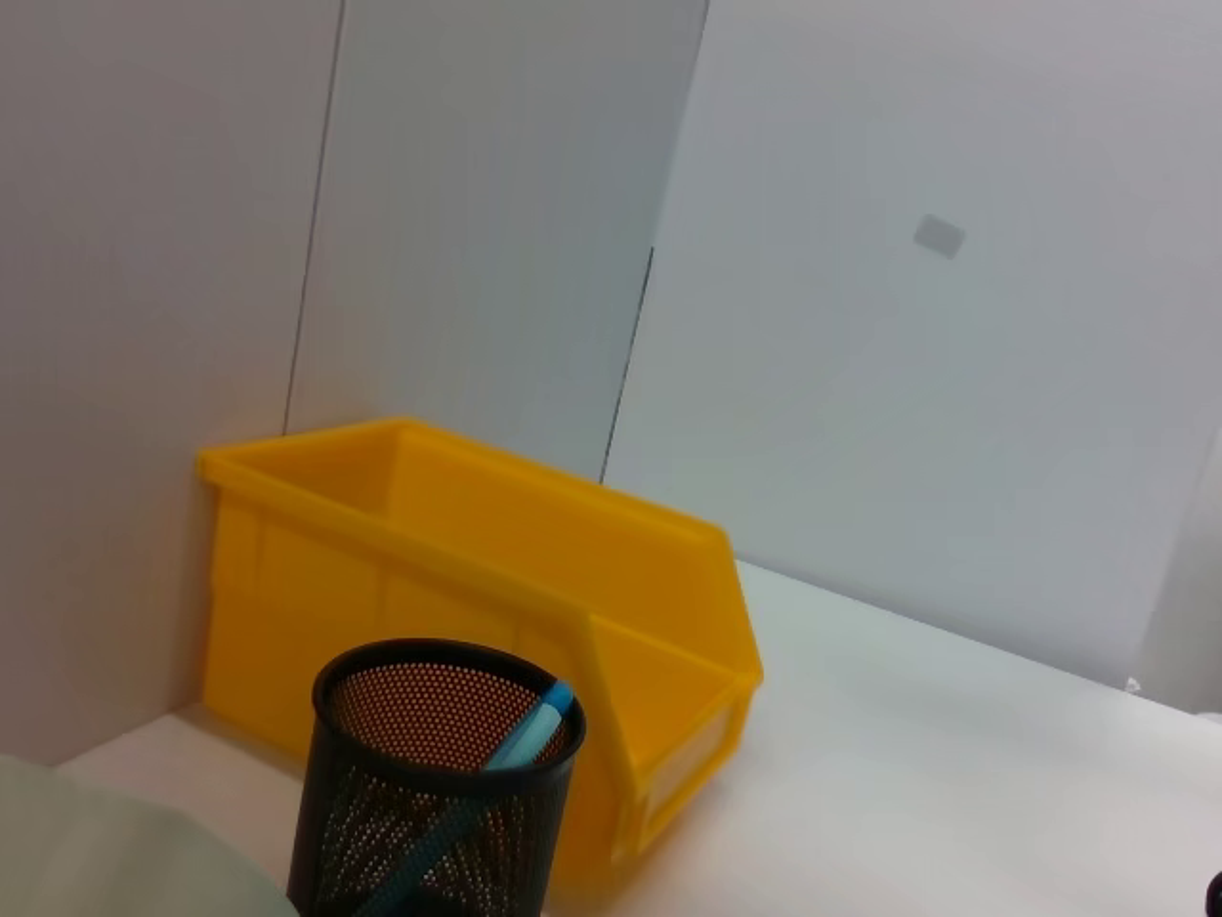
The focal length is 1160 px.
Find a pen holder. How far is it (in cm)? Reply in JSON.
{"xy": [413, 715], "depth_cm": 39.0}
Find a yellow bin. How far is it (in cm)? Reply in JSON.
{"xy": [379, 530], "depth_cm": 44.2}
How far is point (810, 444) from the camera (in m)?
0.859
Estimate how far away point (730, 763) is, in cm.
57.9
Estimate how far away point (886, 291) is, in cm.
81.7
